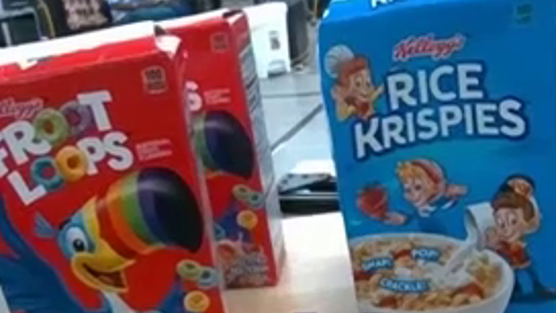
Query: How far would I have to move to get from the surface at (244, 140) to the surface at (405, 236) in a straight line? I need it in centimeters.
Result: 8.5 cm.
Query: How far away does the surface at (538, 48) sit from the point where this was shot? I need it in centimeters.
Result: 20.5 cm.
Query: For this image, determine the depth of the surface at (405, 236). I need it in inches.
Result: 9.0 in.
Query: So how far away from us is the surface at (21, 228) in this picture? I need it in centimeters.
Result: 21.1 cm.
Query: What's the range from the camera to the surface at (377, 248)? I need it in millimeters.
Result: 231 mm.
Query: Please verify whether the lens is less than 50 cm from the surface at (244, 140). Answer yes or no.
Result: Yes.
